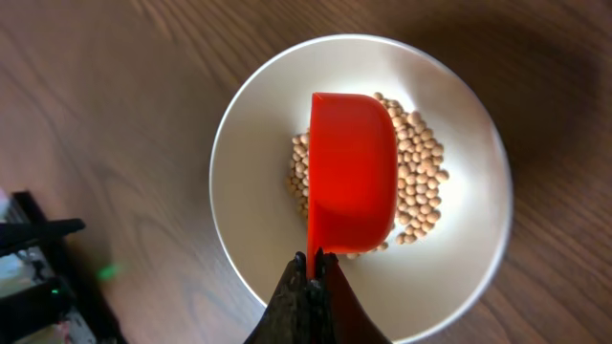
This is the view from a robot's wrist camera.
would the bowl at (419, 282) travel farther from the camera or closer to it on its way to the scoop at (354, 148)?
closer
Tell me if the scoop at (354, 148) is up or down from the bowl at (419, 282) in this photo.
up
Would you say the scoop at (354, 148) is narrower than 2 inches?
yes
